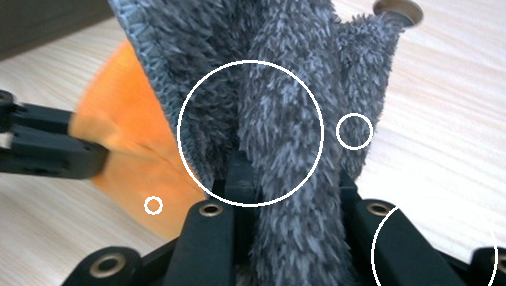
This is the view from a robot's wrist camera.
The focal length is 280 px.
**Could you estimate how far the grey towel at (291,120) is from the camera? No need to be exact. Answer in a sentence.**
The camera is separated from the grey towel at (291,120) by 8cm.

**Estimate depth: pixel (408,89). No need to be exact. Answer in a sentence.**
From the viewpoint of this photo, pixel (408,89) is 24cm away.

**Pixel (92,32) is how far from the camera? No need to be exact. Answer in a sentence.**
In camera coordinates, pixel (92,32) has a depth of 29cm.

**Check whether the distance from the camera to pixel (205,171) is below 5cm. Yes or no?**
No

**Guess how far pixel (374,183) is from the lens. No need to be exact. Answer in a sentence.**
Pixel (374,183) has a depth from the camera of 20cm.

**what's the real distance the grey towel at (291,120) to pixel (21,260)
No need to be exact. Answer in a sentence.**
The segment joining the grey towel at (291,120) and pixel (21,260) has a length of 21cm.

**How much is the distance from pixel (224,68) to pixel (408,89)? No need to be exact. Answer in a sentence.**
The straight-line distance between pixel (224,68) and pixel (408,89) is 21cm.

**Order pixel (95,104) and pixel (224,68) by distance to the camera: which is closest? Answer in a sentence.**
Between pixel (95,104) and pixel (224,68), the one more in the foreground is pixel (224,68).

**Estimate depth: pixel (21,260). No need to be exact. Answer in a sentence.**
From the look of it, pixel (21,260) is 18cm from the camera.

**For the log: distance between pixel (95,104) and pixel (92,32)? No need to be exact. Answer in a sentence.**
The estimated distance from pixel (92,32) to pixel (95,104) is 21cm.

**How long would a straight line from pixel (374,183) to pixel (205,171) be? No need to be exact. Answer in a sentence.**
The Euclidean distance from pixel (374,183) to pixel (205,171) measures 15cm.

